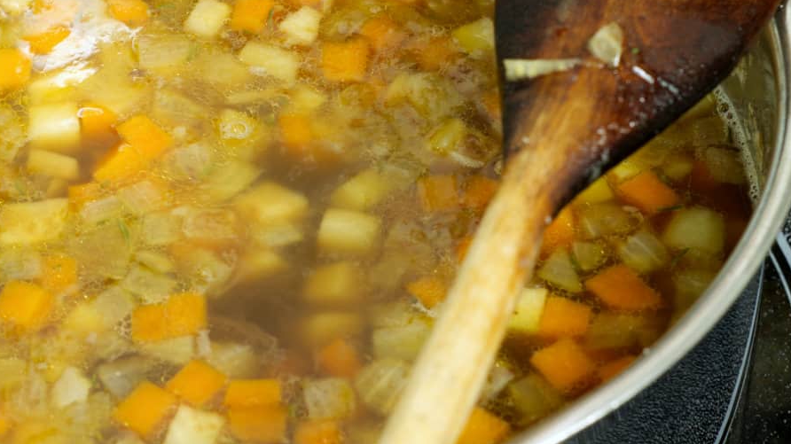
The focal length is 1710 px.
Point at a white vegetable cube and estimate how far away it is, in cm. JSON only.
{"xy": [273, 214], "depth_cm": 39.1}
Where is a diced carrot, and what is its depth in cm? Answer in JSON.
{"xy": [623, 289], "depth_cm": 37.2}
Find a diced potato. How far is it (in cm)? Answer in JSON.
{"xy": [33, 222], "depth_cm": 39.0}
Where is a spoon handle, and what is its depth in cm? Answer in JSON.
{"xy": [469, 326], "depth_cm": 31.0}
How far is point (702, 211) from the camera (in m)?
0.387
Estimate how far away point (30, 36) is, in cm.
43.9
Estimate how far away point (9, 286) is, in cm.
37.8
